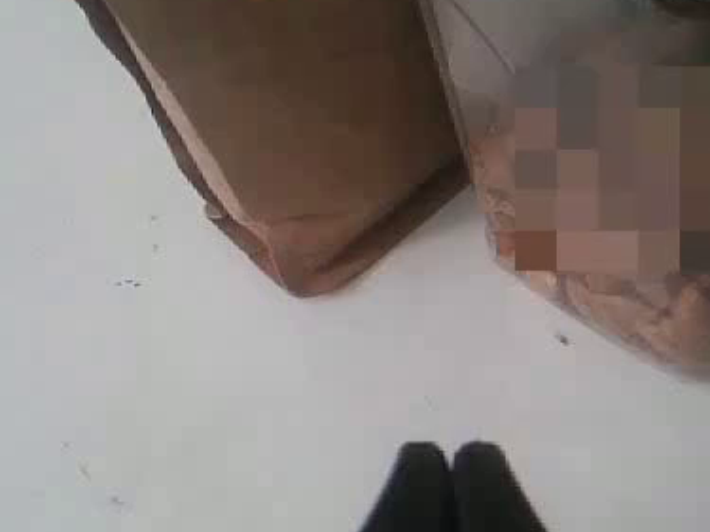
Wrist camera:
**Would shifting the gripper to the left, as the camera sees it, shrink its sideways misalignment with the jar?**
no

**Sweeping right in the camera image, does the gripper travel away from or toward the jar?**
toward

